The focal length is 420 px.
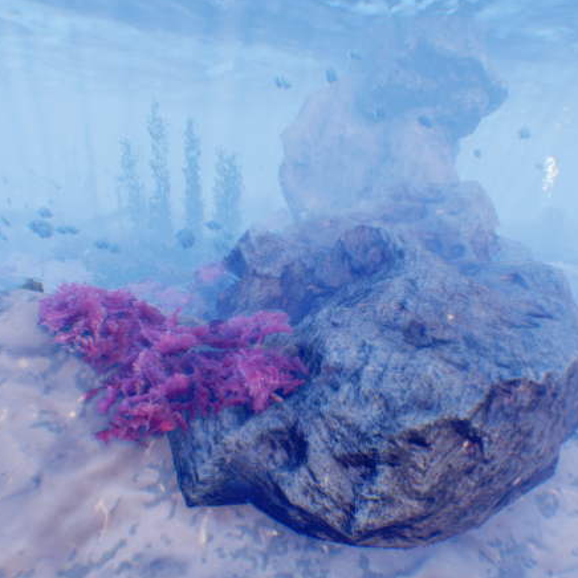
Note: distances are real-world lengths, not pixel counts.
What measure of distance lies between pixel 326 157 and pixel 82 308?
1942 cm

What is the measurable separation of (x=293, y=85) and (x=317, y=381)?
3651 cm

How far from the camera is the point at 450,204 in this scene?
14263mm

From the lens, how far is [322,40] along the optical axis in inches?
963

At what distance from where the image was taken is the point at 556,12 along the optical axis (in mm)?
18039

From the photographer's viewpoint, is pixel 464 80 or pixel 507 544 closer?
pixel 507 544

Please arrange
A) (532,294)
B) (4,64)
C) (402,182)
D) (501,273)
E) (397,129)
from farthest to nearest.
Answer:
(4,64) > (397,129) > (402,182) > (501,273) > (532,294)

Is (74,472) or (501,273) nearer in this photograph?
(74,472)

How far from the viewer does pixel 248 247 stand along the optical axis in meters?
10.1

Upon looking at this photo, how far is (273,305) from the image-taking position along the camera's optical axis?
851 centimetres

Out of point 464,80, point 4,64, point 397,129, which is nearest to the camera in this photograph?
point 464,80

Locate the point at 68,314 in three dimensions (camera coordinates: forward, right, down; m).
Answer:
(5.99, -2.92, 0.36)

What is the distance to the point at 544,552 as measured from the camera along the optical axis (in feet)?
19.7

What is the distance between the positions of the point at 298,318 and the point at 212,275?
7.91 metres

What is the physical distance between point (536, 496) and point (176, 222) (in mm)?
32338

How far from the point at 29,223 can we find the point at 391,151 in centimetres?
2630

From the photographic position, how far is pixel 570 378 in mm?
6280

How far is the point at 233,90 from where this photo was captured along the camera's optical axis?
41.2 m

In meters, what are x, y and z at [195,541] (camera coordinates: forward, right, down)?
(5.05, -1.09, 3.00)

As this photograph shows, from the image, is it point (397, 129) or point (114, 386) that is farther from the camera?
point (397, 129)

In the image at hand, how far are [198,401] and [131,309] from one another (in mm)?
1979

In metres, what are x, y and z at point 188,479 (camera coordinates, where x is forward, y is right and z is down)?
(5.45, -1.24, 2.42)

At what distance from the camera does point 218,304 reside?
10.9 meters
